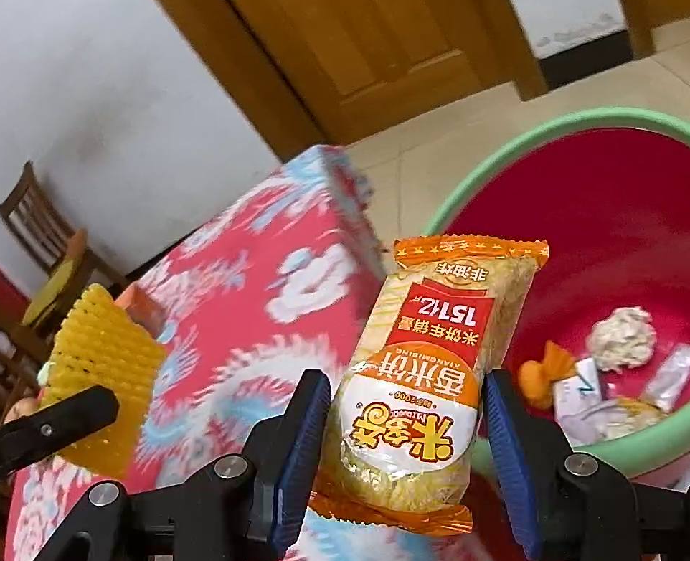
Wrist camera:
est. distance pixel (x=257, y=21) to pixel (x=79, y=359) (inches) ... 66
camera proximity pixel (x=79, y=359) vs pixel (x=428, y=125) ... pixel (x=79, y=359)
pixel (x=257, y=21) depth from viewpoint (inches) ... 58
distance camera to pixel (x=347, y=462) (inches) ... 4
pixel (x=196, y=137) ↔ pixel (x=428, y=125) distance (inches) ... 35
